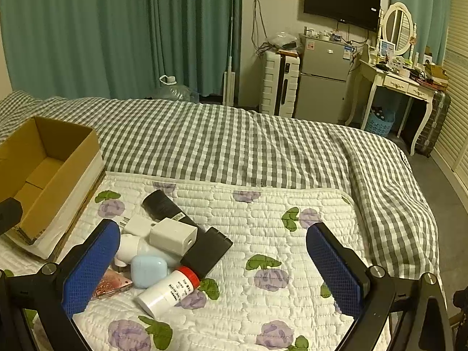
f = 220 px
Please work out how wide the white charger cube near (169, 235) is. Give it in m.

About 0.059 meters across.

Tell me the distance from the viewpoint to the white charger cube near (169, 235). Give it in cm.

It's 27.3 centimeters away.

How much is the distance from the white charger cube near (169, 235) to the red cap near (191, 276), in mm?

~61 millimeters

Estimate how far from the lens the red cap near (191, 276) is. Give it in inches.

Depth: 9.6 inches.

